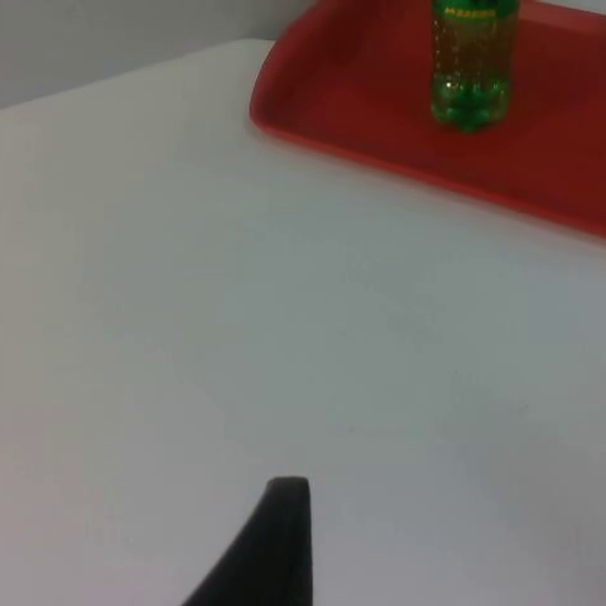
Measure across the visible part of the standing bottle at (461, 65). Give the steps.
Actual span ≈ 5.9 cm
Opposite edges: (434, 65), (512, 66)
Span in the image = √((512 − 434)² + (66 − 65)²) = 78 px
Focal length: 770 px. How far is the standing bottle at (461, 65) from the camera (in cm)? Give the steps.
Depth = focal length × actual span ÷ span in the image = 770 × 5.9 ÷ 78 = 58.2 cm
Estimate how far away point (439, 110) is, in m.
0.620
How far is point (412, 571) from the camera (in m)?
0.401
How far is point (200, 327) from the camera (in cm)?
51.8
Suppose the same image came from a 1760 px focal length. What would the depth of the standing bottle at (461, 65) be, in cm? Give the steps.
Depth = focal length × actual span ÷ span in the image = 1760 × 5.9 ÷ 78 = 133.1 cm
